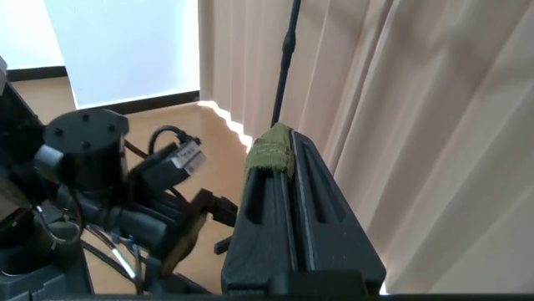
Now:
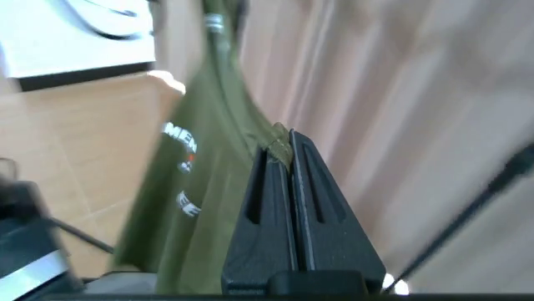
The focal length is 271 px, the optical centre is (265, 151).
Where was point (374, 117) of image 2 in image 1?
[438, 155]
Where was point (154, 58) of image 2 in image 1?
[199, 89]
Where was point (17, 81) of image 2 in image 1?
[80, 113]
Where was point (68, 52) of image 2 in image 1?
[123, 85]
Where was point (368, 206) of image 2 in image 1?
[430, 254]
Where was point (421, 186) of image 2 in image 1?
[503, 239]
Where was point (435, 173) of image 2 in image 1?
[522, 224]
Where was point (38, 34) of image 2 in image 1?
[100, 71]
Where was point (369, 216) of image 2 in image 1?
[432, 267]
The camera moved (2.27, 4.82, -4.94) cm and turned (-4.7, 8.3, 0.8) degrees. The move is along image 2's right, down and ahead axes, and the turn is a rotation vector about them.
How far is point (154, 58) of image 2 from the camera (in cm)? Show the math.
Same point in image 1: (199, 89)
Lens distortion: small
With the camera's turn undone = (199, 89) rotated by (4.7, -8.3, -0.8) degrees = (152, 63)
Shift in y = 63 - 58 = 5 px, too small to triangulate
Depth ≈ 163.7 cm
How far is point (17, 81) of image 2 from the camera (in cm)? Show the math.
Same point in image 1: (80, 113)
Lens distortion: small
With the camera's turn undone = (80, 113) rotated by (4.7, -8.3, -0.8) degrees = (11, 87)
Shift in x = 11 - 17 = -6 px, too small to triangulate
Depth ≈ 146.4 cm
